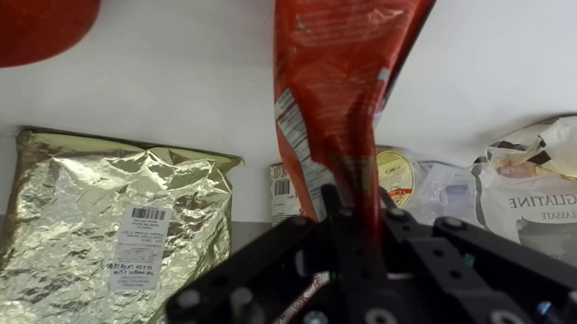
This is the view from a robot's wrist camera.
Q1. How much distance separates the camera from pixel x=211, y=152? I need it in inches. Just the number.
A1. 18.5

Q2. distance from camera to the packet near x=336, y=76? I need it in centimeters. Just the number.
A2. 13.9

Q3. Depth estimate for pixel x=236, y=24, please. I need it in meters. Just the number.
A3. 0.175

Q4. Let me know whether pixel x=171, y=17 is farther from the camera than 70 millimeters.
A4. Yes.

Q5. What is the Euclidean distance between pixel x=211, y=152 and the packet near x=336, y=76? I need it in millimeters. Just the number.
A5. 357

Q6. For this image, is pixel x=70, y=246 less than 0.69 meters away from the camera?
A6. Yes.

